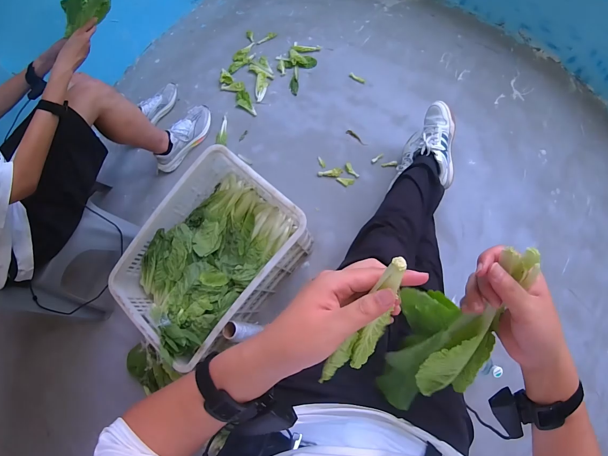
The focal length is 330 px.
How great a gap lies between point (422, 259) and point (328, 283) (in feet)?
1.68

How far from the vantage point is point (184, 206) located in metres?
0.94

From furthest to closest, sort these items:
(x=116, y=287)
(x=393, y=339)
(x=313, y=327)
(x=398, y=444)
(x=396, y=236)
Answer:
1. (x=116, y=287)
2. (x=396, y=236)
3. (x=393, y=339)
4. (x=398, y=444)
5. (x=313, y=327)

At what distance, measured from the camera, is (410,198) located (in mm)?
819

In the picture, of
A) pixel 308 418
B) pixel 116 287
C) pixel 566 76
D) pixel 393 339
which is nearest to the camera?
pixel 308 418

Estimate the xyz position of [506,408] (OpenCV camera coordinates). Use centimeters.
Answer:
(21.7, 20.1, 27.5)

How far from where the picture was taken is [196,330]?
0.81 metres

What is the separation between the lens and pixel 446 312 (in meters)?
0.35

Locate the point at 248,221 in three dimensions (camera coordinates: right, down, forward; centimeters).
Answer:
(-16.4, -2.0, 96.4)

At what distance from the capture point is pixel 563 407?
0.23 m

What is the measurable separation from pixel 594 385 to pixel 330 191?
132.4 centimetres

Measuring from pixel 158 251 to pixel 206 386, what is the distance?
704mm

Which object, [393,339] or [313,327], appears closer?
[313,327]

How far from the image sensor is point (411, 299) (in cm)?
40.6

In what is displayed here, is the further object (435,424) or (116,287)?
(116,287)

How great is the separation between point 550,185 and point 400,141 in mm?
647

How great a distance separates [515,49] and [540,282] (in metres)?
1.54

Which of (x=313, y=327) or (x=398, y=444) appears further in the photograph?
(x=398, y=444)

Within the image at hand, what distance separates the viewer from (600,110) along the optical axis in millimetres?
1115

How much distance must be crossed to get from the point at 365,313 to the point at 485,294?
12.4 centimetres

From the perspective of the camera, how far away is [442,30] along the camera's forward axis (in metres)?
1.26

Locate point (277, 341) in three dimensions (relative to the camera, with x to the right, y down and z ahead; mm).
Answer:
(-24, 93, 263)

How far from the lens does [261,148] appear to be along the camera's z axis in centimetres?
119.8
